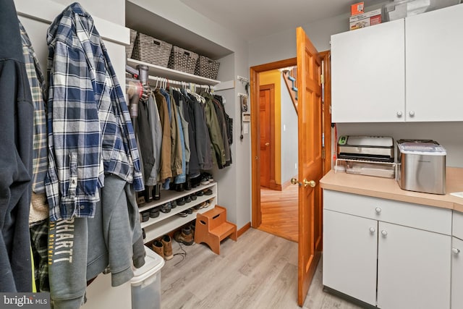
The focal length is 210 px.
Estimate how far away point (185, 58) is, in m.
2.090
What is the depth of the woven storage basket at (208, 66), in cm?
235.7
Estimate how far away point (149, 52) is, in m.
1.808
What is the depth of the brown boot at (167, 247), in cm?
211.5
